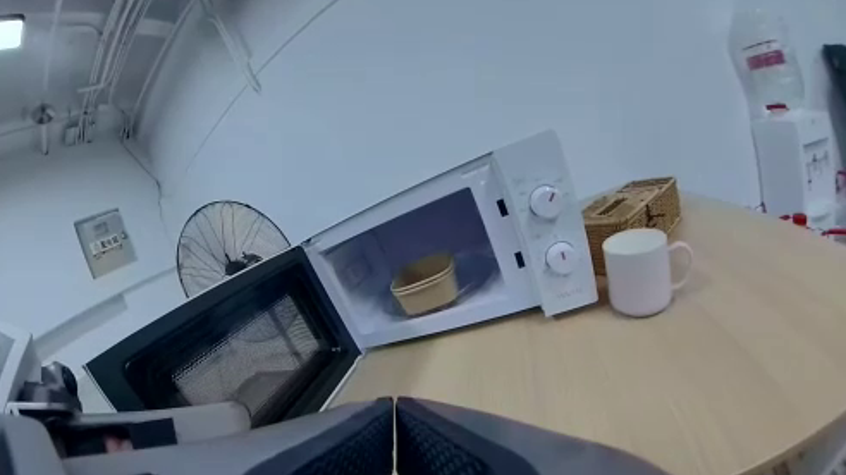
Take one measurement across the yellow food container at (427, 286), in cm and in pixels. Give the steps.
True span: about 11.1 cm
Edges: (396, 300), (453, 272)
Span in the image = sqrt((453 - 396)^2 + (300 - 272)^2) = 64 px
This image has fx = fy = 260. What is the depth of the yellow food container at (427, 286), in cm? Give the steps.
Depth = focal length * true span / span in the image = 260 * 11.1 / 64 = 45.1 cm
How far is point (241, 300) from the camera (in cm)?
33.6
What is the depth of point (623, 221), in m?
0.32
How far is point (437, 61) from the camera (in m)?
0.90
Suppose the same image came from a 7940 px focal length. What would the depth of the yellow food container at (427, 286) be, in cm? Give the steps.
Depth = focal length * true span / span in the image = 7940 * 11.1 / 64 = 1377.1 cm
